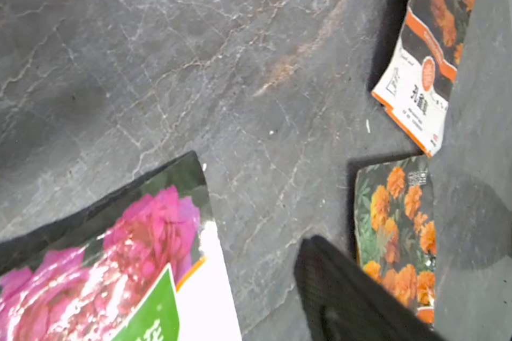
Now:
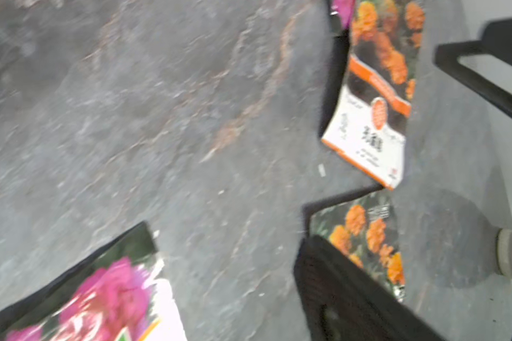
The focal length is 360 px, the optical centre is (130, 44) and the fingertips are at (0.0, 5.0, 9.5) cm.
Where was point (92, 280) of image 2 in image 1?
[138, 206]
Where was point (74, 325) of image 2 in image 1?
[118, 254]
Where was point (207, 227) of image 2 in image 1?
[255, 168]
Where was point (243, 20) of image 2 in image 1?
out of view
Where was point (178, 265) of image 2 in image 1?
[224, 204]
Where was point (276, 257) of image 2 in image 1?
[319, 210]
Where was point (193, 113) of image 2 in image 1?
[249, 40]
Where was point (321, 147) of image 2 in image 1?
[369, 101]
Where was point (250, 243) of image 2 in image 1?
[295, 192]
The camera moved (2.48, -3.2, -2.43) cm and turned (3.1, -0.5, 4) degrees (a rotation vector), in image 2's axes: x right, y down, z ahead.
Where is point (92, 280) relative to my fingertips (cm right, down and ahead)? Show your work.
Match in image 1: (138, 206)
Lens distortion: small
With the camera's turn undone = (138, 206) rotated by (-3.1, 0.5, -4) degrees = (154, 229)
Parallax in x = 154 - 92 = 62 px
Pixels from centre = 154 - 130 = 24 px
Depth = (focal length · move right - pixels from centre · move ahead) / parallax = (360 · 2.48 - 24 · (-2.43)) / 62 = (892.8 - (-58.32)) / 62 = 951.12 / 62 = 15.3 cm
Right of the camera ≈ -1.6 cm
Down from the camera ≈ 9.4 cm
Offset = (right, down, depth) - fingertips = (-1.6, 9.4, 15.3) - (0.0, 5.0, 9.5) = (-1.6, 4.4, 5.8) cm
Would the fingertips close on that exact spot? no
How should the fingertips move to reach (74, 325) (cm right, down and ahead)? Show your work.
Match in image 1: (118, 254)
Lens distortion: small
With the camera's turn undone = (118, 254) rotated by (-3.1, 0.5, -4) degrees = (137, 281)
Parallax in x = 137 - 74 = 63 px
Pixels from centre = 137 - 130 = 7 px
Depth = (focal length · move right - pixels from centre · move ahead) / parallax = (360 · 2.48 - 7 · (-2.43)) / 63 = (892.8 - (-17.01)) / 63 = 909.81 / 63 = 14.4 cm
Right of the camera ≈ -2.2 cm
Down from the camera ≈ 10.5 cm
Offset = (right, down, depth) - fingertips = (-2.2, 10.5, 14.4) - (0.0, 5.0, 9.5) = (-2.2, 5.5, 4.9) cm
Would the fingertips close on that exact spot? no
